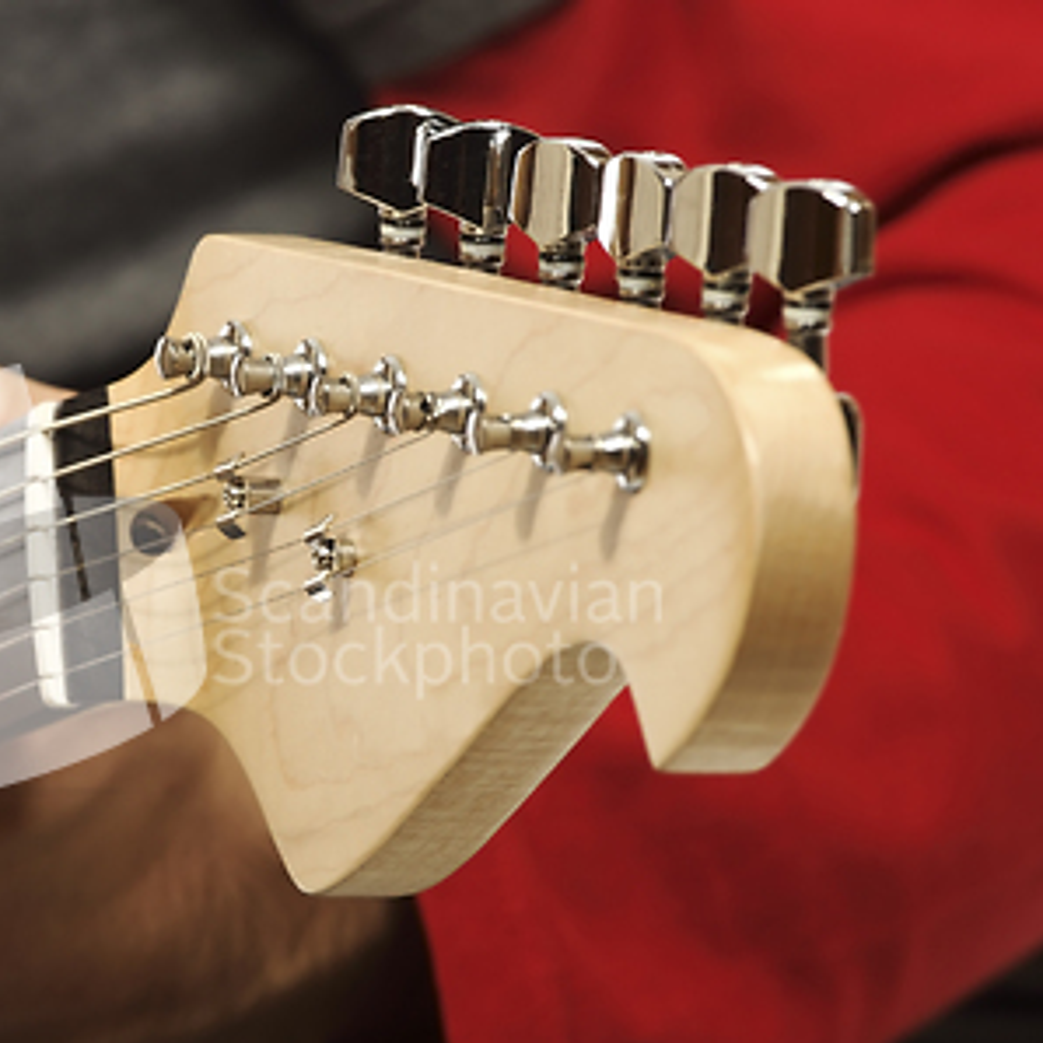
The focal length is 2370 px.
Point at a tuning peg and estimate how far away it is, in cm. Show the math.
Pixel: (810, 253)
Edges: (810, 355), (813, 183)
Apparent size = √((813 − 810)² + (355 − 183)²) = 172 px
Real size ≈ 2.5 cm
Depth = focal length × real size ÷ apparent size = 2370 × 2.5 ÷ 172 = 34.4 cm
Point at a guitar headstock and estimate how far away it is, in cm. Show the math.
Pixel: (484, 519)
Edges: (148, 617), (848, 463)
Apparent size = √((848 − 148)² + (617 − 463)²) = 717 px
Real size ≈ 11.7 cm
Depth = focal length × real size ÷ apparent size = 2370 × 11.7 ÷ 717 = 38.7 cm
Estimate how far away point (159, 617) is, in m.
0.45
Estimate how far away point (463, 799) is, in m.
0.40
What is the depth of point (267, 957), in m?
0.51
